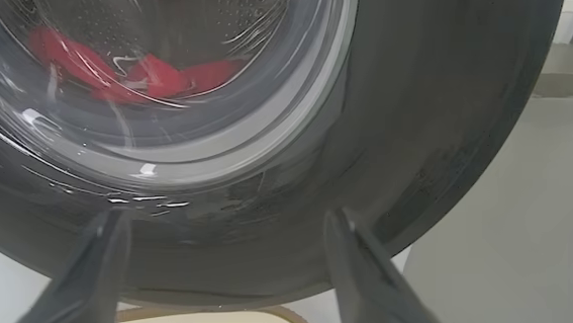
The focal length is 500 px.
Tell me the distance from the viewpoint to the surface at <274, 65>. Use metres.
around 0.45 metres
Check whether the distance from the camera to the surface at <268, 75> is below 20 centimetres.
no
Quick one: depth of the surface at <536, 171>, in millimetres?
around 1130 millimetres
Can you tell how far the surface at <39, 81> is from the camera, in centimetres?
around 43 centimetres
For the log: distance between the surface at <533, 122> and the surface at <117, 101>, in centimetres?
around 117 centimetres
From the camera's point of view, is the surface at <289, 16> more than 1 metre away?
no
